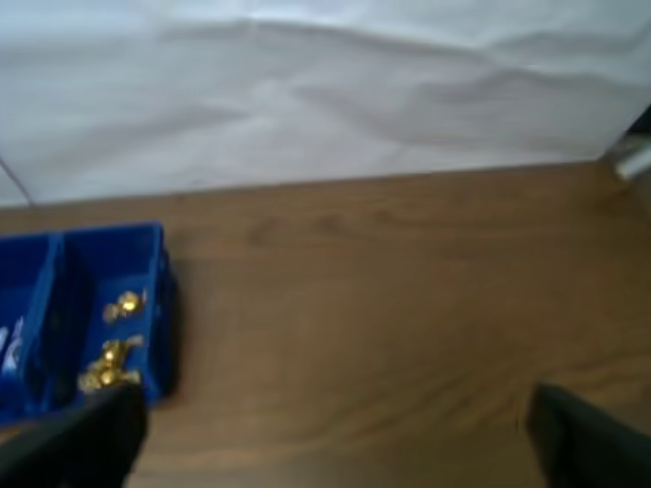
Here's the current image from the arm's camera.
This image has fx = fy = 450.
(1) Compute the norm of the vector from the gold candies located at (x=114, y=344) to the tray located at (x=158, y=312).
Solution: About 3.0 in, straight-line.
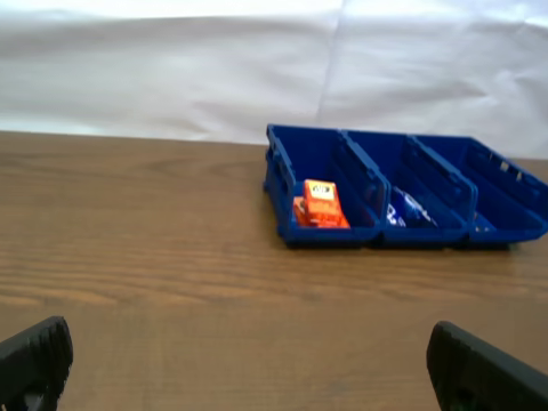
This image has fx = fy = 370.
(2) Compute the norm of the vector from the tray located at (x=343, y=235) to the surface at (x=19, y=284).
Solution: About 12.0 in, straight-line.
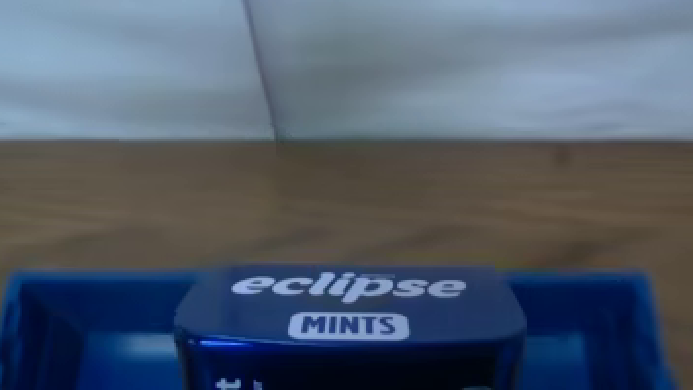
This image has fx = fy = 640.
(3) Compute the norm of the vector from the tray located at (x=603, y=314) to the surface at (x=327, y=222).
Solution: About 6.7 in, straight-line.
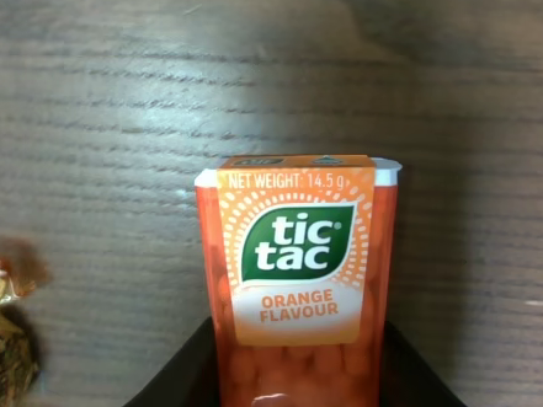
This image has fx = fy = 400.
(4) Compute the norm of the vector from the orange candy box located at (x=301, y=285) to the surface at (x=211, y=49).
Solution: About 2.0 in, straight-line.
